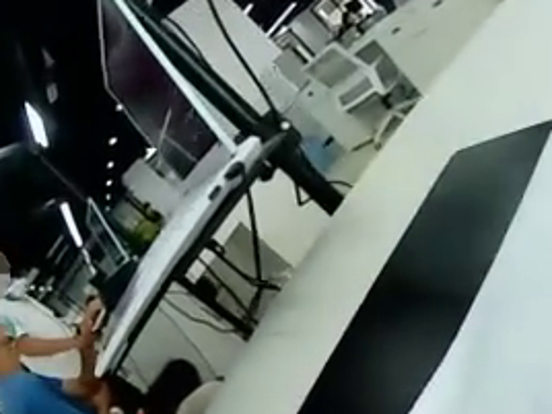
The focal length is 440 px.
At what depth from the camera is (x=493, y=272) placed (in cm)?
21.0

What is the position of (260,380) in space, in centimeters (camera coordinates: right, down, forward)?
(-1.9, 14.9, 36.2)

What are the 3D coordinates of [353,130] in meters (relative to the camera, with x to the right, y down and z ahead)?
(0.583, -0.602, 3.348)

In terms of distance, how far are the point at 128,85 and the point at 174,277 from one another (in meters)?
0.291

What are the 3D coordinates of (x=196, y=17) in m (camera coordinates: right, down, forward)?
(-0.974, -2.040, 4.393)

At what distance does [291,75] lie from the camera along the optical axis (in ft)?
12.030

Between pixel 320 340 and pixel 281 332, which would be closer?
pixel 320 340

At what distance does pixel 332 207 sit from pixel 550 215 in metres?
0.419

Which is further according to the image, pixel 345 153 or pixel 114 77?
pixel 345 153

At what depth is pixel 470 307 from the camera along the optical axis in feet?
0.678

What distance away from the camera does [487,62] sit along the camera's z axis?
1.683 feet

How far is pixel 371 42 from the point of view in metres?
2.901

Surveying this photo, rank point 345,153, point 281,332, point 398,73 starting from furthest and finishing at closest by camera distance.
point 345,153, point 398,73, point 281,332

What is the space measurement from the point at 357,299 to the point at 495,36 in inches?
20.29

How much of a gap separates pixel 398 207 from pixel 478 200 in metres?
0.109

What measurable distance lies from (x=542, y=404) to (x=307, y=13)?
582.6cm

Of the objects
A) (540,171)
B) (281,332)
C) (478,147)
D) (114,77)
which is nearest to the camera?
(540,171)

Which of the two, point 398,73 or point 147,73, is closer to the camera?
point 147,73

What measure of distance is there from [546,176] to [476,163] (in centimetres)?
9.3

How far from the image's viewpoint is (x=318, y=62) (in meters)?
3.213

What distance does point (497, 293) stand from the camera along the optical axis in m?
0.196

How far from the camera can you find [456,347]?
0.635 feet

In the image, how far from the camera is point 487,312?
193 mm
